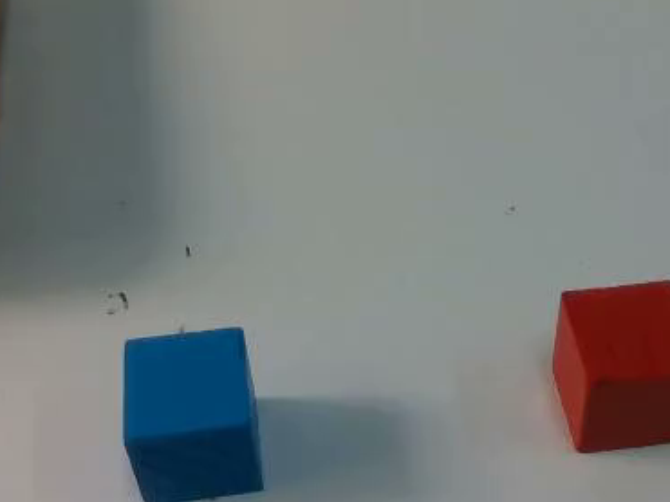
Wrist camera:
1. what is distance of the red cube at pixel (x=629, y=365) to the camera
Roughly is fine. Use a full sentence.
Seen from the camera, the red cube at pixel (x=629, y=365) lies at a depth of 42 centimetres.
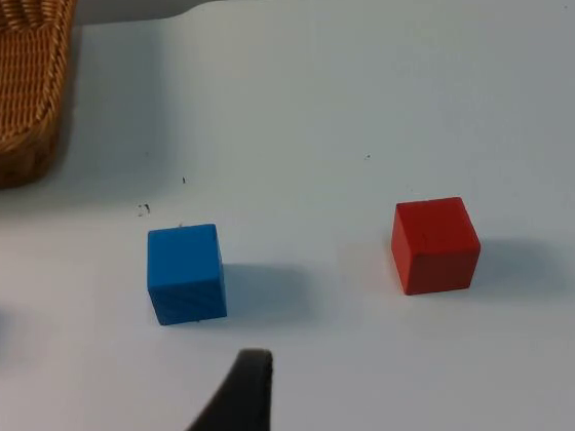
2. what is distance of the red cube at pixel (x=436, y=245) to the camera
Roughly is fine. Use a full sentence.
Seen from the camera, the red cube at pixel (x=436, y=245) lies at a depth of 43 centimetres.
